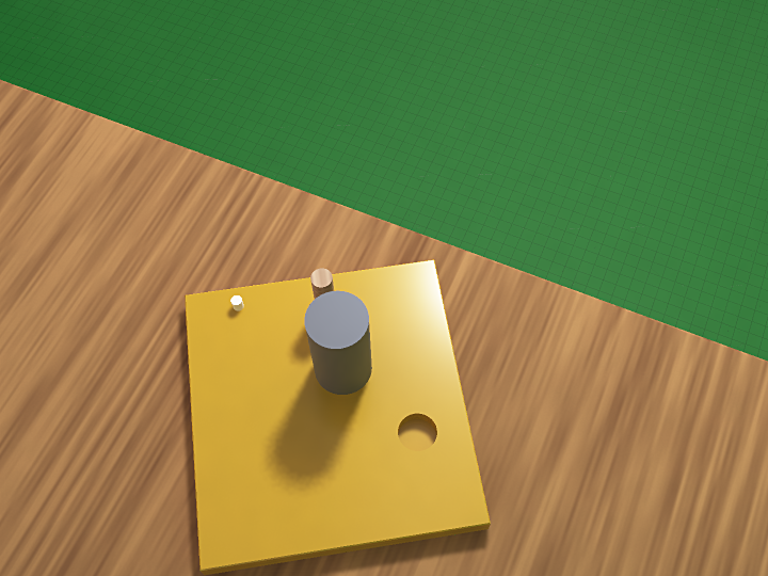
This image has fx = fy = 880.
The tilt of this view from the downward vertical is 28 degrees.
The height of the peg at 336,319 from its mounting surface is 5.4 centimeters.
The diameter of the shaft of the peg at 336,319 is 2.8 centimeters.
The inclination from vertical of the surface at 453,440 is 90 degrees.
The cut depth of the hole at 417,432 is 0.8 centimeters.
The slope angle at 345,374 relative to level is 90 degrees.
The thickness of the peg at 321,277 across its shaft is 1.0 centimeters.
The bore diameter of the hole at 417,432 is 1.9 centimeters.
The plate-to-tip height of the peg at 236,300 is 0.7 centimeters.
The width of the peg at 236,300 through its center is 0.5 centimeters.
